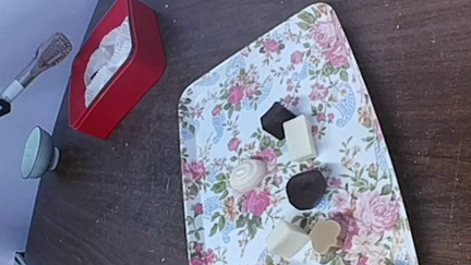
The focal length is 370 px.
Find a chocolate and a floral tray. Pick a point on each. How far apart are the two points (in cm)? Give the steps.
Chocolate: pixel (305, 187), depth ≈ 28.3 cm
Floral tray: pixel (302, 67), depth ≈ 34.3 cm
Gap in the image plane ≈ 10.7 cm
Depth gap = 34.3 - 28.3 = 6.0 cm
Total distance = sqrt(gap in the image plane^2 + depth gap^2) = sqrt(10.7^2 + 6.0^2) = 12.3 cm
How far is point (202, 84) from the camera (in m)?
0.425
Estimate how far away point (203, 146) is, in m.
0.406
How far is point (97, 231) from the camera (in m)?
0.520
